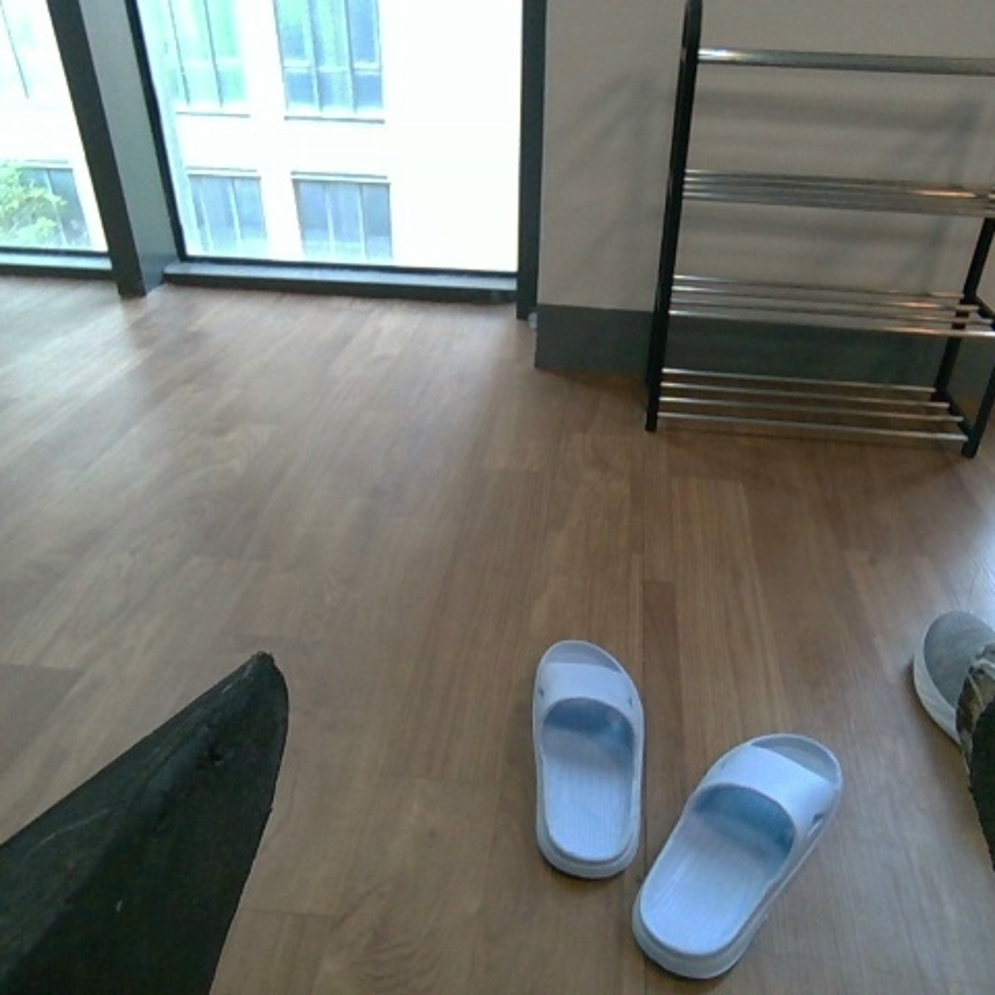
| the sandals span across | 3.5 in |
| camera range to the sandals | 26.5 in |
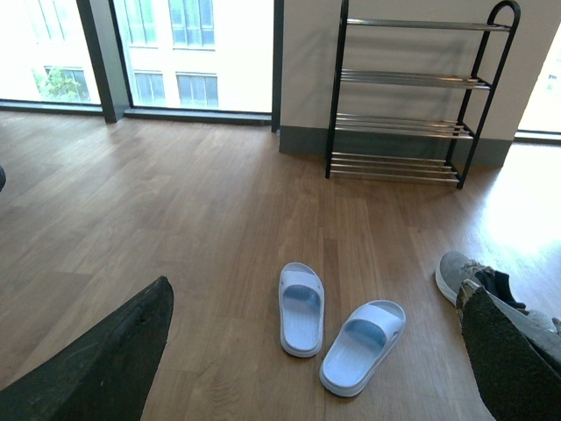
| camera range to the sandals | 27.6 in |
